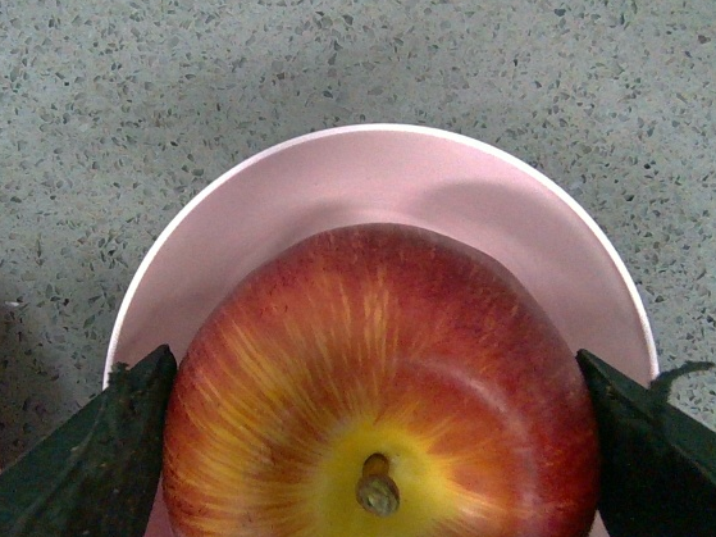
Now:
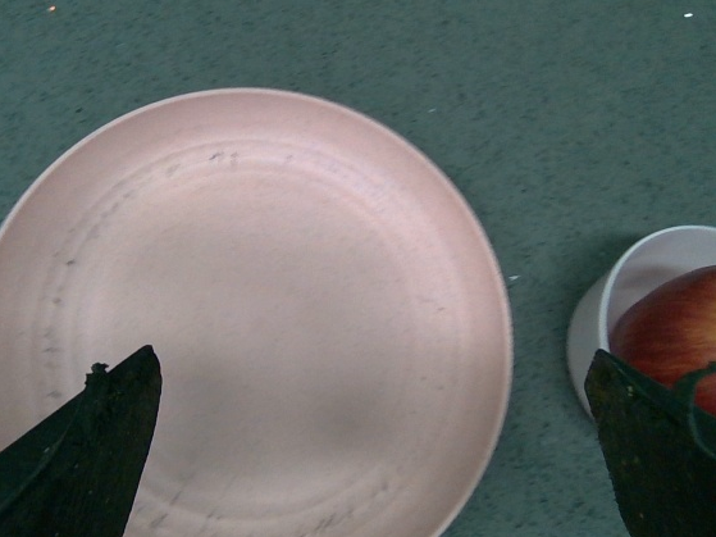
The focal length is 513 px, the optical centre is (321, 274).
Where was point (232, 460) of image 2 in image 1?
out of view
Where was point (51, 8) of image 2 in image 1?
out of view
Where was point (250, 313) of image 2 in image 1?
out of view
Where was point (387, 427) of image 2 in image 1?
out of view
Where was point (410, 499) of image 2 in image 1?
out of view
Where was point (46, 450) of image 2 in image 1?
on the gripper
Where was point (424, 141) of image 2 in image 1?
out of view
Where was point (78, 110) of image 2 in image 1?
out of view
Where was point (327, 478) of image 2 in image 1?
out of view
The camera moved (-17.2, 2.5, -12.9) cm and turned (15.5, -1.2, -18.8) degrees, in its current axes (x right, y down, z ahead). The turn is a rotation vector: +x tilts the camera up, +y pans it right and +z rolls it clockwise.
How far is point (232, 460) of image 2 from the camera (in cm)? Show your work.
In image 1: out of view, so can't triangulate
Estimated depth ≈ 21.6 cm
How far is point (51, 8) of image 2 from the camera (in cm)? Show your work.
In image 1: out of view, so can't triangulate
Estimated depth ≈ 28.4 cm
